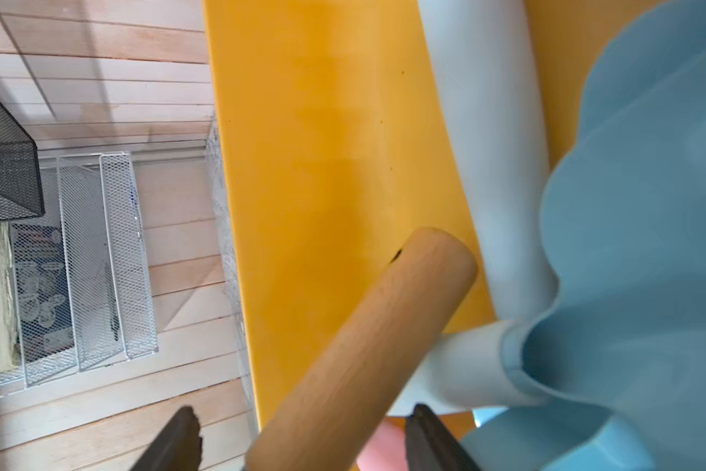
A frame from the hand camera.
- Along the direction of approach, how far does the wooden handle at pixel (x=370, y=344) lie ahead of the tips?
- Roughly 0.8 centimetres.
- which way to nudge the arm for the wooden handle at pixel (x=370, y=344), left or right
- Right.
